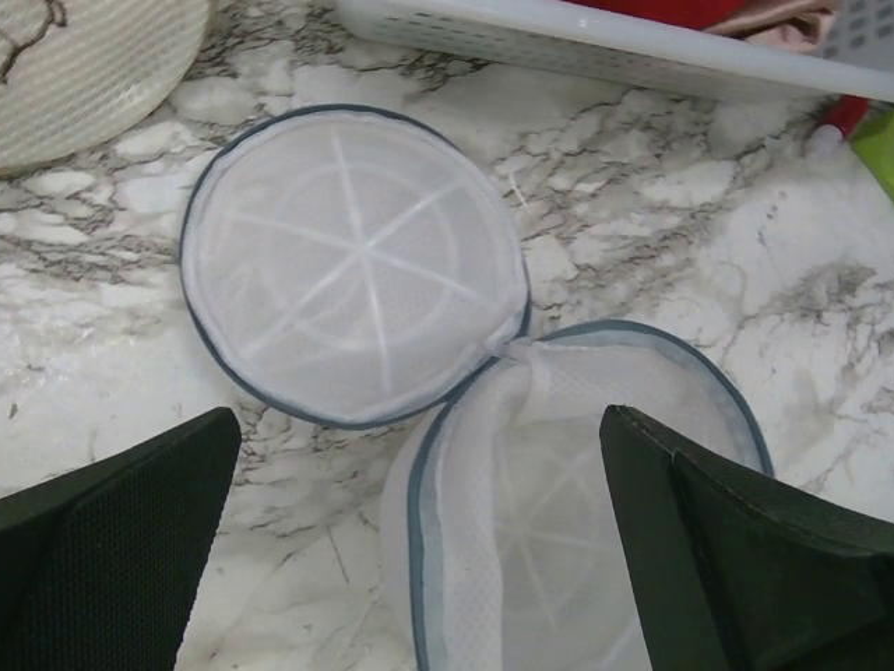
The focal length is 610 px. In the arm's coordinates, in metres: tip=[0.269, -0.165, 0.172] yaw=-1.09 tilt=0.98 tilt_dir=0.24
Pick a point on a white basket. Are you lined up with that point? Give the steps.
White basket: at (893, 55)
Where the gripper would land, going straight down: (334, 401)
Error right in the picture ~ 0.290 m
Error up in the picture ~ 0.185 m
Picture right, in the arm's axes = (cos(yaw), sin(yaw)) = (cos(-1.09), sin(-1.09)) = (0.462, -0.887)
Picture up, in the arm's axes = (-sin(yaw), cos(yaw)) = (0.887, 0.462)
Move = error right * picture right + error up * picture up = 0.290 * (0.462, -0.887) + 0.185 * (0.887, 0.462) = (0.298, -0.172) m
Target = tip + move = (0.269, -0.165) + (0.298, -0.172) = (0.567, -0.337) m
Length of the move = sqrt(0.298**2 + (-0.172)**2) = 0.344 m
Lined up (within 0.02 m)? 0.344 >= 0.02, so no
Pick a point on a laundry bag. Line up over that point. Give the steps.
Laundry bag: at (354, 266)
Where the gripper would land, going straight down: (334, 401)
Error right in the picture ~ 0.009 m
Error up in the picture ~ 0.062 m
Picture right, in the arm's axes = (cos(yaw), sin(yaw)) = (cos(-1.09), sin(-1.09)) = (0.462, -0.887)
Picture up, in the arm's axes = (-sin(yaw), cos(yaw)) = (0.887, 0.462)
Move = error right * picture right + error up * picture up = 0.009 * (0.462, -0.887) + 0.062 * (0.887, 0.462) = (0.059, 0.021) m
Target = tip + move = (0.269, -0.165) + (0.059, 0.021) = (0.328, -0.144) m
Length of the move = sqrt(0.059**2 + 0.021**2) = 0.063 m
Lined up before the move (within 0.02 m)? 0.063 >= 0.02, so no
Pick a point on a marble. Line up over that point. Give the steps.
Marble: at (30, 359)
Where the gripper would land, going straight down: (334, 401)
Error right in the picture ~ -0.124 m
Error up in the picture ~ 0.019 m
Picture right, in the arm's axes = (cos(yaw), sin(yaw)) = (cos(-1.09), sin(-1.09)) = (0.462, -0.887)
Picture up, in the arm's axes = (-sin(yaw), cos(yaw)) = (0.887, 0.462)
Move = error right * picture right + error up * picture up = -0.124 * (0.462, -0.887) + 0.019 * (0.887, 0.462) = (-0.040, 0.119) m
Target = tip + move = (0.269, -0.165) + (-0.040, 0.119) = (0.229, -0.046) m
Length of the move = sqrt((-0.040)**2 + 0.119**2) = 0.126 m
Lined up before the move (within 0.02 m)? 0.126 >= 0.02, so no
